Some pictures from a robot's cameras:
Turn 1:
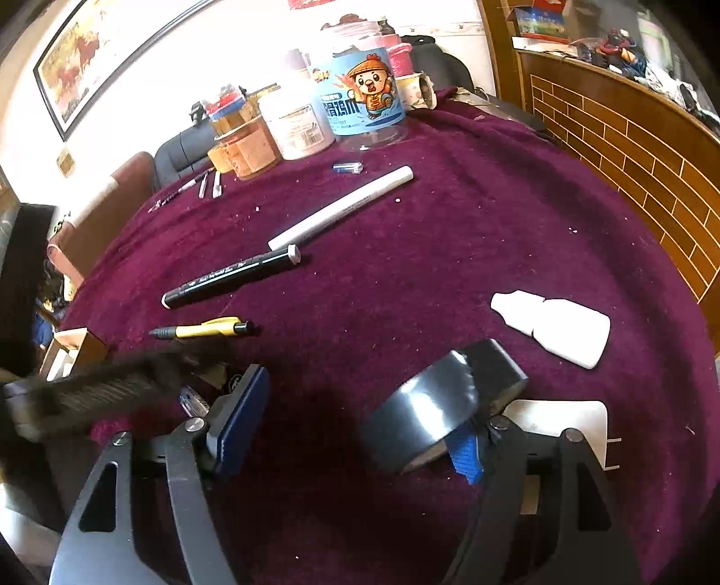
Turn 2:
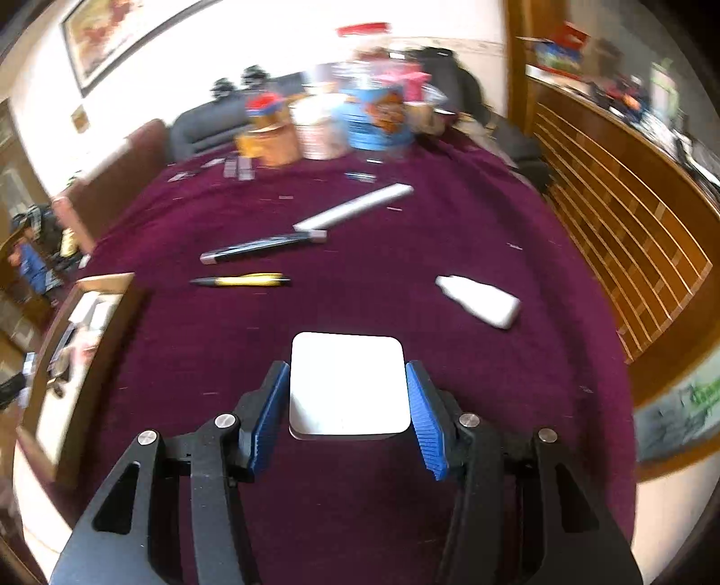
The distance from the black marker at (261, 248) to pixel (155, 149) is 175.9 cm.
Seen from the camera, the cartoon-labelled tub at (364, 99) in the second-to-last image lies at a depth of 25.3 cm.
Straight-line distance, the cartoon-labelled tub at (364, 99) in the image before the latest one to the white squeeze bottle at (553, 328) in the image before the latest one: 28.9 cm.
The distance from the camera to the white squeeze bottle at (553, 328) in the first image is 10.0 cm.
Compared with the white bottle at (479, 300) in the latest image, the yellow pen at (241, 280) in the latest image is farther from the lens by 7.6 cm.
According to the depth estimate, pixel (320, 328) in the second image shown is 23.0 cm from the camera.
